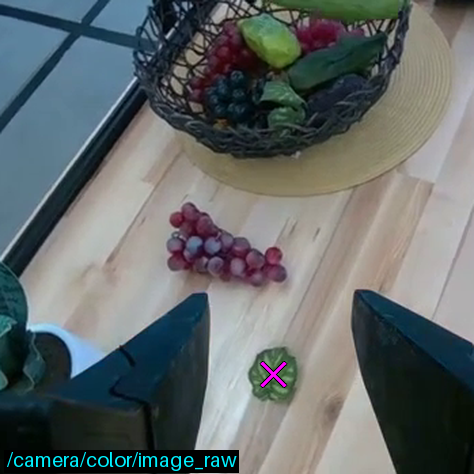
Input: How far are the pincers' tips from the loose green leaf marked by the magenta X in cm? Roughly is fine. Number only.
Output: 33
